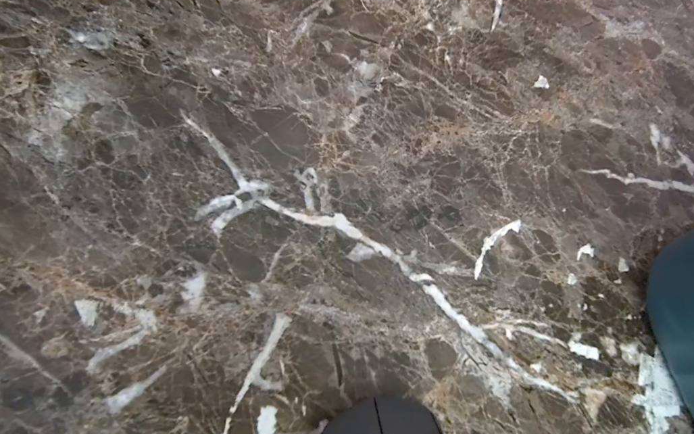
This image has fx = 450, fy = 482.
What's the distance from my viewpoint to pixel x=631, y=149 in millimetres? 265 mm
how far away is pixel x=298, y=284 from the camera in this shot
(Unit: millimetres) 211 mm
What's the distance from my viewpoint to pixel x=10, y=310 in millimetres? 192 mm
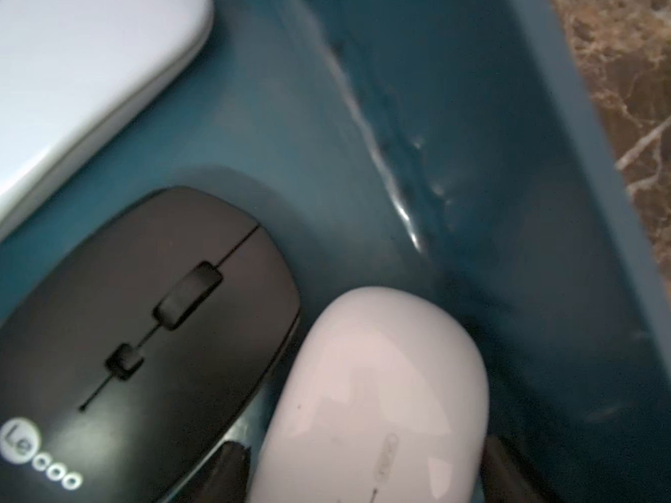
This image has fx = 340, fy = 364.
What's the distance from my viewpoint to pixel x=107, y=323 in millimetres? 85 mm
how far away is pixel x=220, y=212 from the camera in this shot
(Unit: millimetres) 93 mm
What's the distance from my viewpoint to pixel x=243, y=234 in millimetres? 93 mm
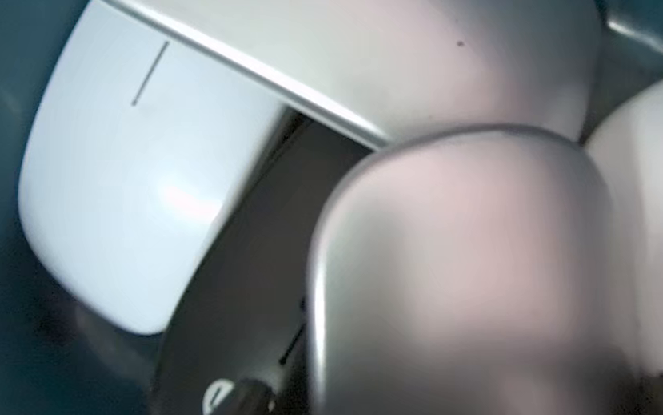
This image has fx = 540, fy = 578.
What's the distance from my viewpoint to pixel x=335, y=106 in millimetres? 94 mm
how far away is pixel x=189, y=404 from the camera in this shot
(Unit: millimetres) 126 mm
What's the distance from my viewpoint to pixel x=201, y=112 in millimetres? 126 mm
